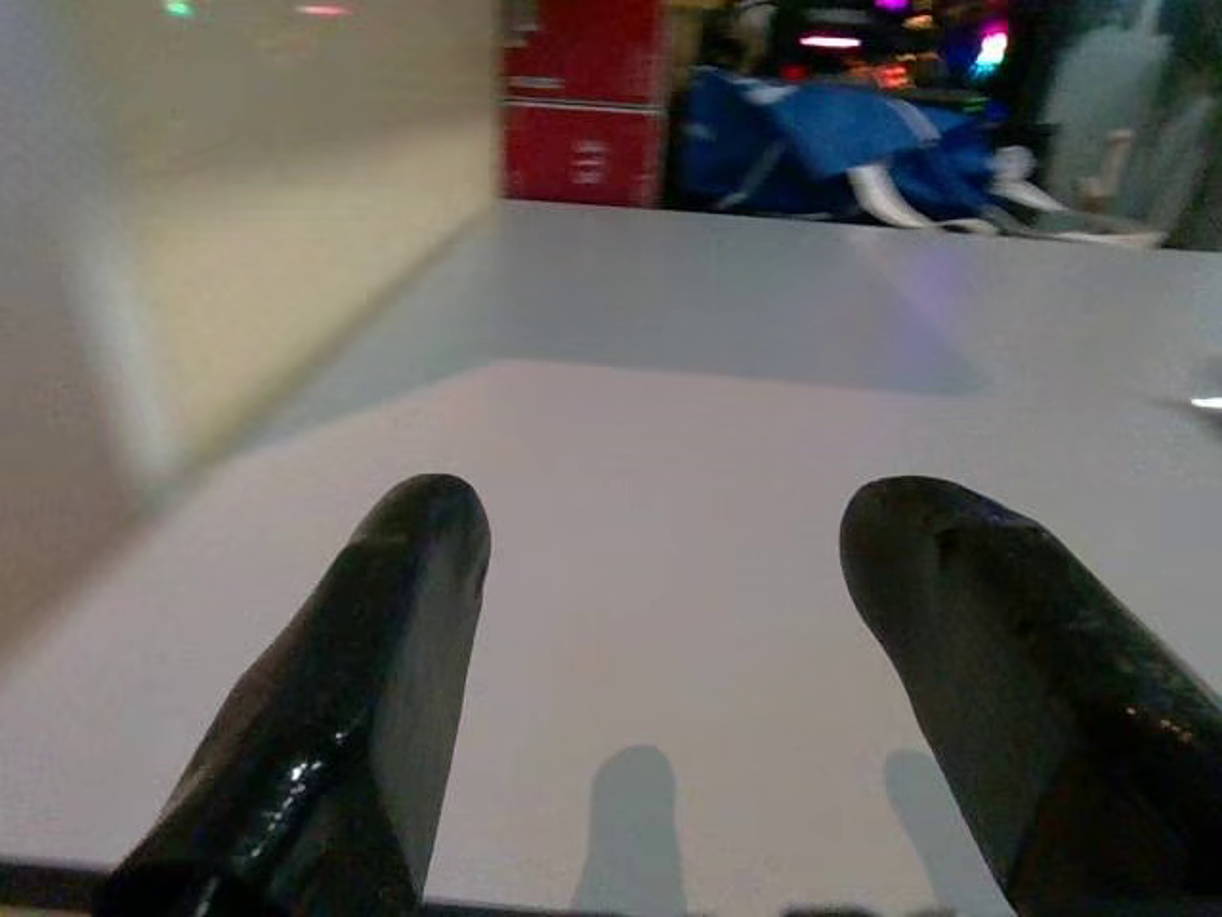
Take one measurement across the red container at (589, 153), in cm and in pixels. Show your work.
Actual size ≈ 16.0 cm
Opposite edges: (506, 149), (659, 158)
Apparent size = √((659 - 506)² + (158 - 149)²) = 153 px
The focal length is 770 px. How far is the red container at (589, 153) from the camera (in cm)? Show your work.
Depth = focal length × actual size / apparent size = 770 × 16.0 / 153 = 80.5 cm
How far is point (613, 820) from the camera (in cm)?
15.7
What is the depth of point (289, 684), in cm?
6.1
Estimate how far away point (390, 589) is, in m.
0.071
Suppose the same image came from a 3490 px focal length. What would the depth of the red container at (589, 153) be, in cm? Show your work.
Depth = focal length × actual size / apparent size = 3490 × 16.0 / 153 = 365.0 cm
